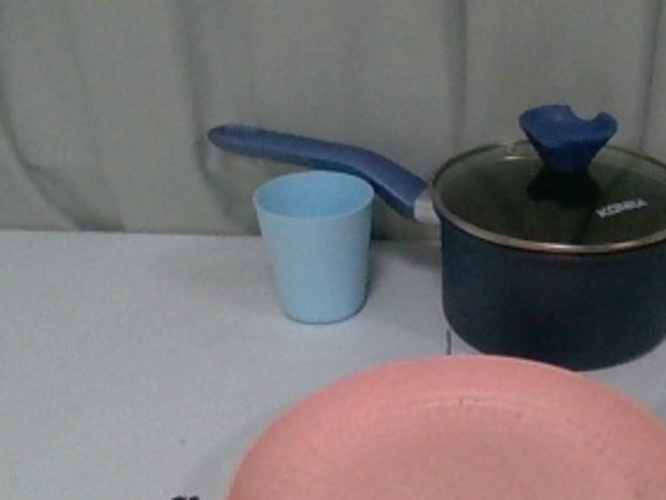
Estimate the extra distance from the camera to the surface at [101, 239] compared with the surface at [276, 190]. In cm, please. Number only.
13.7

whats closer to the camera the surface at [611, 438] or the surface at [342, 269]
surface at [611, 438]

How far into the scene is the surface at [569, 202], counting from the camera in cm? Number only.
56.2

